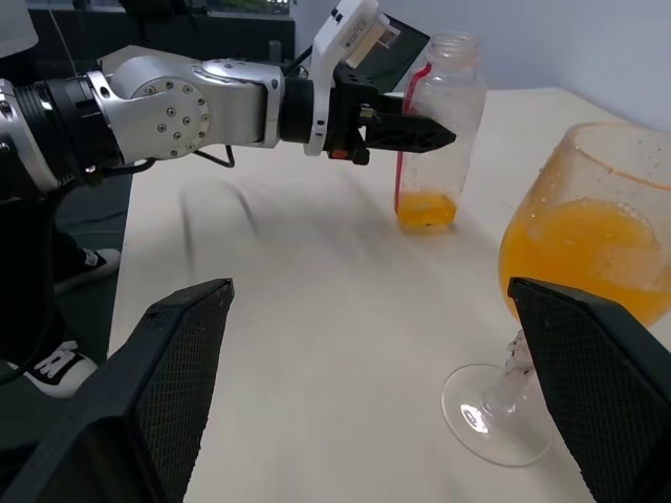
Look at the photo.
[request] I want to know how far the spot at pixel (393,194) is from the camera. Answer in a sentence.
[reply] Measured from the camera, the spot at pixel (393,194) is 17.1 in away.
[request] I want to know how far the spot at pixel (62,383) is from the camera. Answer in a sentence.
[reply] Measured from the camera, the spot at pixel (62,383) is 37.4 in away.
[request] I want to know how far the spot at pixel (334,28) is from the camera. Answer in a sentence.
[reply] Measured from the camera, the spot at pixel (334,28) is 10.9 in away.
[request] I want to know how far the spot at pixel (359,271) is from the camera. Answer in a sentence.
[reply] Measured from the camera, the spot at pixel (359,271) is 13.4 in away.
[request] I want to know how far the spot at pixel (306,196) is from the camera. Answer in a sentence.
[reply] Measured from the camera, the spot at pixel (306,196) is 16.7 in away.
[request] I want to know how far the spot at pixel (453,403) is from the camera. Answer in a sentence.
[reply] Measured from the camera, the spot at pixel (453,403) is 9.9 in away.
